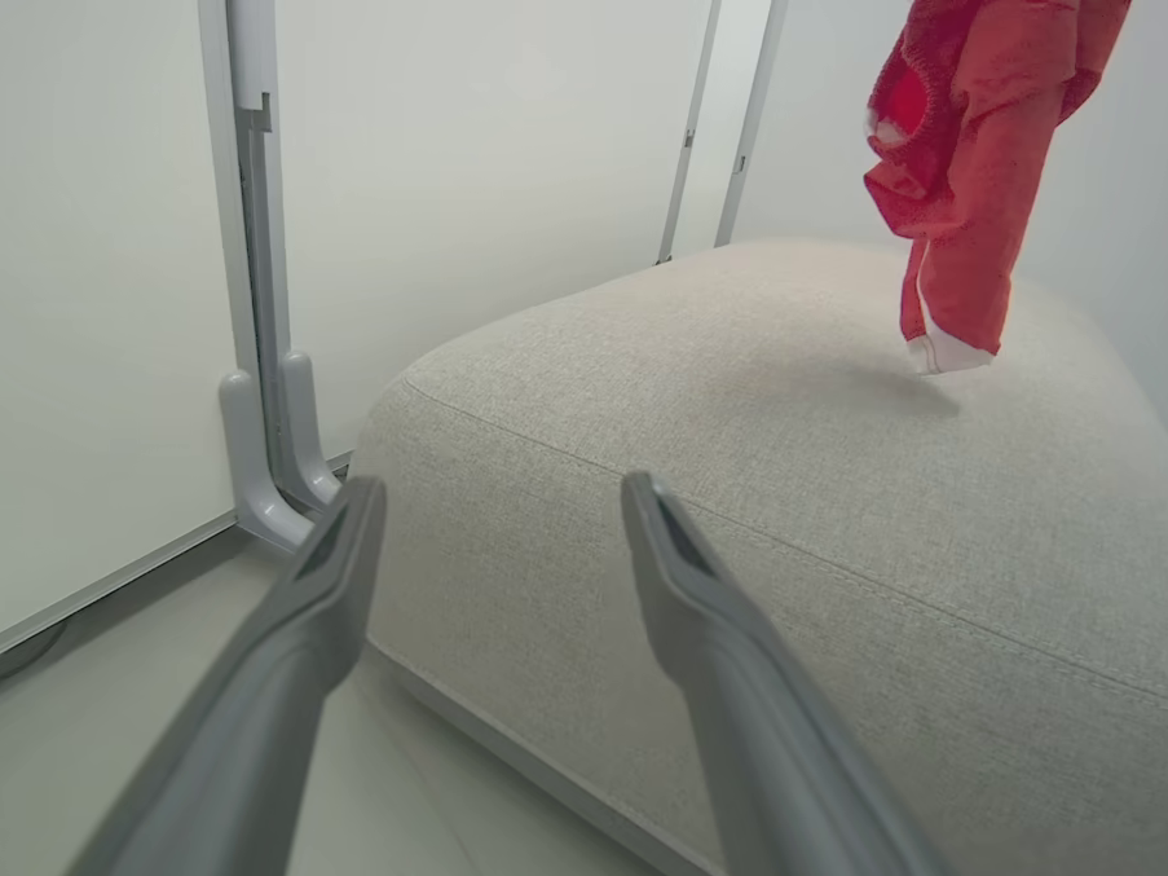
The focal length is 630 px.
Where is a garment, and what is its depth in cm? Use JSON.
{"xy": [996, 62], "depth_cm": 30.7}
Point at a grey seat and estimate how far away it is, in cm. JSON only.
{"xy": [956, 519], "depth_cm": 31.2}
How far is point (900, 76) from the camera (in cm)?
36.1
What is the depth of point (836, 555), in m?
0.31
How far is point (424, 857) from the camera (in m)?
0.48
